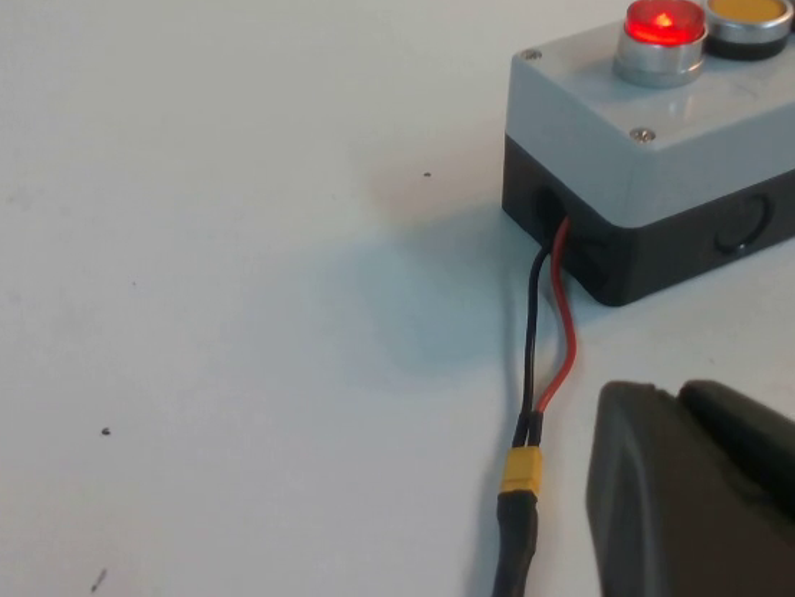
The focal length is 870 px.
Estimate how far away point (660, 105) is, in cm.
26.4
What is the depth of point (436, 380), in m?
0.28
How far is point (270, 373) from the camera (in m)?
0.29
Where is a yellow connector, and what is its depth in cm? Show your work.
Location: (522, 468)
Edges: (504, 467), (541, 472)
Apparent size = √((541 - 504)² + (472 - 467)²) = 37 px
Actual size ≈ 1.0 cm
Distance = focal length · actual size / apparent size = 870 · 1.0 / 37 = 23.5 cm
